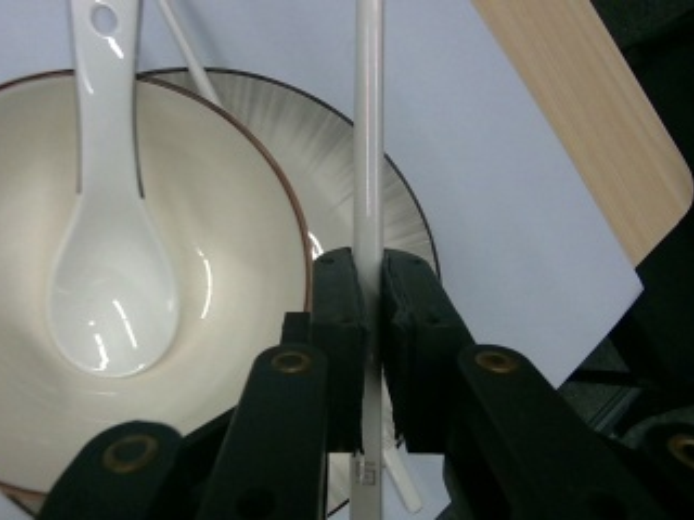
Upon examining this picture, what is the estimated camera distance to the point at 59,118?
0.130m

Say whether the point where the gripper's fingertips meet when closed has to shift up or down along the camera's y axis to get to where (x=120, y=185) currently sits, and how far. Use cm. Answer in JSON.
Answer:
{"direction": "up", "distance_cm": 2.9}

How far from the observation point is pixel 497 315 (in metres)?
0.242

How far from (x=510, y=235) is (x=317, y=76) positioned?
0.125 metres

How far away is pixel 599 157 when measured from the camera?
296mm

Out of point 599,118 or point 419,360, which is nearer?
point 419,360

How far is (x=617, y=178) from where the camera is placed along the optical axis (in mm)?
299

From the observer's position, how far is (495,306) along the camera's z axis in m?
0.242

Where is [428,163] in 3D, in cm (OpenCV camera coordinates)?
(4.0, -4.8, 23.4)

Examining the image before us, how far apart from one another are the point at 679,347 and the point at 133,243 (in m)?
0.640

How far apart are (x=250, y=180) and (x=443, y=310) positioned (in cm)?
8.7

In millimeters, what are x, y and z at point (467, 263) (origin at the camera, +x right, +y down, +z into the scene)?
(60, 2, 238)

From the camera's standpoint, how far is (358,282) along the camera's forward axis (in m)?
0.091

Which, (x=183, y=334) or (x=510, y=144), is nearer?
(x=183, y=334)

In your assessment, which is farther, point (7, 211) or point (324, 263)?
point (7, 211)

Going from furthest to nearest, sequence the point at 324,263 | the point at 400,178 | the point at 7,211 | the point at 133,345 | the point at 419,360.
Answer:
1. the point at 400,178
2. the point at 133,345
3. the point at 7,211
4. the point at 324,263
5. the point at 419,360

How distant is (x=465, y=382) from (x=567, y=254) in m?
0.215

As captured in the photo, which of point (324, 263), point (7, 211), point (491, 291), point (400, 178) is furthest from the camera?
point (491, 291)

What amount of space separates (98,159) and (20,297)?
0.199 ft

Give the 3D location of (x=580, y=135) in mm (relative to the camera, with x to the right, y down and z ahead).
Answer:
(142, -76, 292)

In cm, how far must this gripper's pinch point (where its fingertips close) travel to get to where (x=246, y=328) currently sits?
7.1

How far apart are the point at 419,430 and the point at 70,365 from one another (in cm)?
13.8

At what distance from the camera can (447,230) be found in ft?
0.773

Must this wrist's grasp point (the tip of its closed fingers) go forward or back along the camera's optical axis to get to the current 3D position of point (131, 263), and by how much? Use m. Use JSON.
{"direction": "forward", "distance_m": 0.045}

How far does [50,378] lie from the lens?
15.6 cm

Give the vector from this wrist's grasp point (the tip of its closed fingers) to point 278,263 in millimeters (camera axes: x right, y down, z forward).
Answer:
(-26, -5, 40)

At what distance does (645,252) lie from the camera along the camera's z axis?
0.303m
